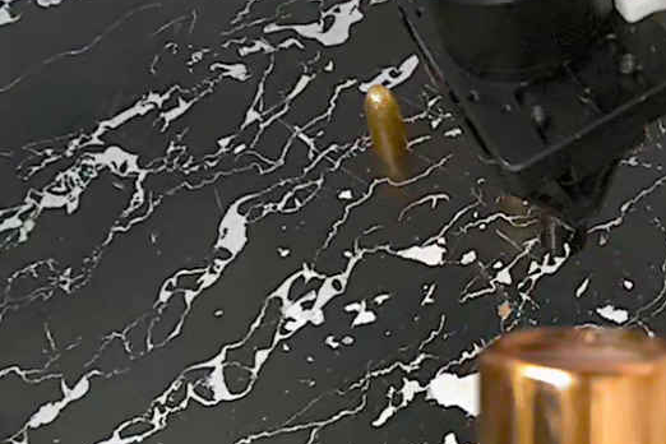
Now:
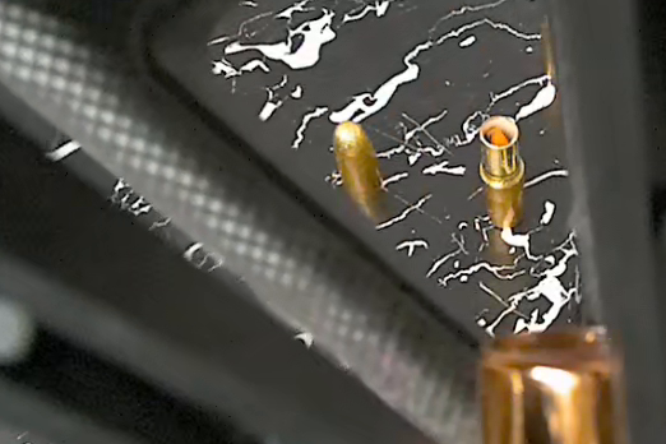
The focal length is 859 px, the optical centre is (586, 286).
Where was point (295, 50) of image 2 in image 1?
[327, 29]
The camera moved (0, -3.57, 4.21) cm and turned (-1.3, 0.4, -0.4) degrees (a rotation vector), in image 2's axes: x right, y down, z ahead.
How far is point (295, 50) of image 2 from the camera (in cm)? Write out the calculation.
In image 1: (327, 29)
Lens distortion: small, but non-square pixels can throw off triangulation
Estimated depth ~ 45.7 cm
